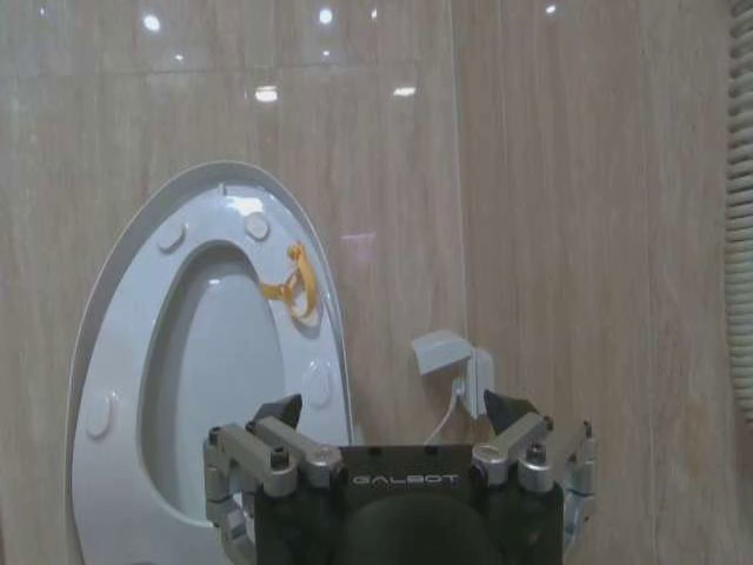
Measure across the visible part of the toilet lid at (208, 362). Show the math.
Actual span ~ 36.6 cm
Edges: (72, 364), (344, 361)
Apparent span = sqrt((344 - 72)**2 + (364 - 361)**2) = 272 px
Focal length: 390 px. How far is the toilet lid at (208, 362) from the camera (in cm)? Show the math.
Depth = focal length * actual span / apparent span = 390 * 36.6 / 272 = 52.5 cm
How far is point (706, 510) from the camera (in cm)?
31.4
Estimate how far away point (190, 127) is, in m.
0.818
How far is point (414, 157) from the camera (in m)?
0.873
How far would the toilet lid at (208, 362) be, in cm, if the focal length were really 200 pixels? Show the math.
Depth = focal length * actual span / apparent span = 200 * 36.6 / 272 = 26.9 cm
